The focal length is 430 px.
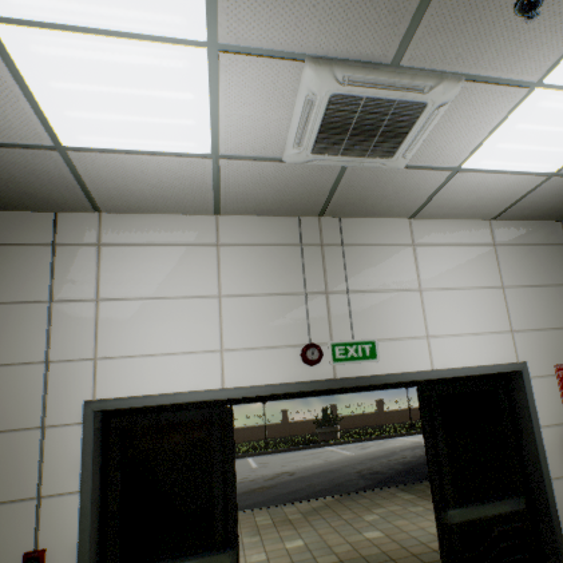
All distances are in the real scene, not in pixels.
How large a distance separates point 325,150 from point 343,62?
2.49 ft

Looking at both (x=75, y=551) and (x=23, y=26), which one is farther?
(x=75, y=551)

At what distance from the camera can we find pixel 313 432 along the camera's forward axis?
33.5 m

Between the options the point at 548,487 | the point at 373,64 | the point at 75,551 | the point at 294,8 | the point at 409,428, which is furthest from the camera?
the point at 409,428

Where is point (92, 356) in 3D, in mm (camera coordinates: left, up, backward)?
(1507, -624, -3726)

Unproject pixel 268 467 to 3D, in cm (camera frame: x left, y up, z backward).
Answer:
(43, -724, -1653)

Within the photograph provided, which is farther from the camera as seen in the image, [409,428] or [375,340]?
[409,428]

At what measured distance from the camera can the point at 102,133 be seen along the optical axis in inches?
118

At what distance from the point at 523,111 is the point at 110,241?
3492 millimetres

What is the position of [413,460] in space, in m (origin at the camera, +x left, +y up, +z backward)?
(-4.44, -5.98, -13.53)

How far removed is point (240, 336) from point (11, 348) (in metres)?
1.76

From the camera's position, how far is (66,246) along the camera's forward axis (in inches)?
156

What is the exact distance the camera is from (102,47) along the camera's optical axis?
235 centimetres

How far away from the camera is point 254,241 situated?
420cm

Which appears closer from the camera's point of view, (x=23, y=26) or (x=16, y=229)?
(x=23, y=26)

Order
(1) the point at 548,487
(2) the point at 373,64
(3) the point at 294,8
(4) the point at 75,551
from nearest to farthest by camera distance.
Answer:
(3) the point at 294,8
(2) the point at 373,64
(4) the point at 75,551
(1) the point at 548,487

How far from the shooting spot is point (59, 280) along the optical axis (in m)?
3.88

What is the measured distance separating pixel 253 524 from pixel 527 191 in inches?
294

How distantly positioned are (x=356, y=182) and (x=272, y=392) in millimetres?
1978

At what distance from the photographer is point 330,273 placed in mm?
4204

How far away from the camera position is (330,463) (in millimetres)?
15428

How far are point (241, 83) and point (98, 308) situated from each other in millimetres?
2272

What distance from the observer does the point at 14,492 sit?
3374mm
